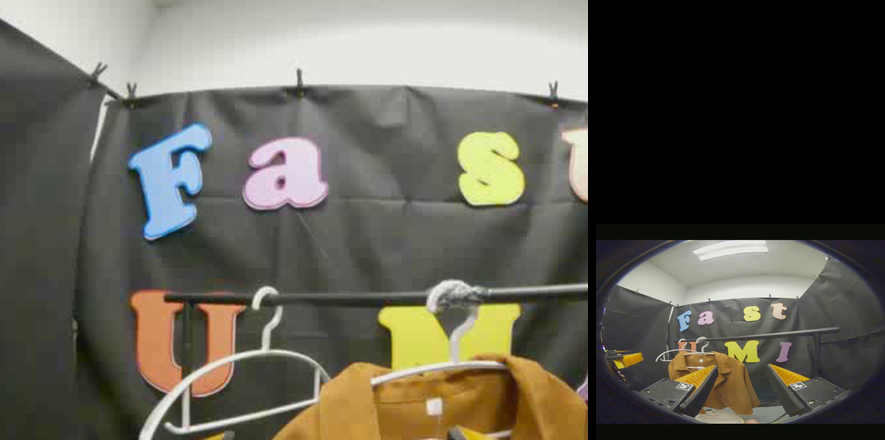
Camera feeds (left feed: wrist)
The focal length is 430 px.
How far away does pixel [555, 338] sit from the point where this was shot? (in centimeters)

78.2 centimeters

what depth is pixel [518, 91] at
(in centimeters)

109.3 centimeters

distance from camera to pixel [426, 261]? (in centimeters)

91.0 centimeters

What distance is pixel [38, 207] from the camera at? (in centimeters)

95.9 centimeters

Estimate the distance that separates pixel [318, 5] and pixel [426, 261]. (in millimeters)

1419 millimeters

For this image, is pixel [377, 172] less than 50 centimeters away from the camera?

Nope

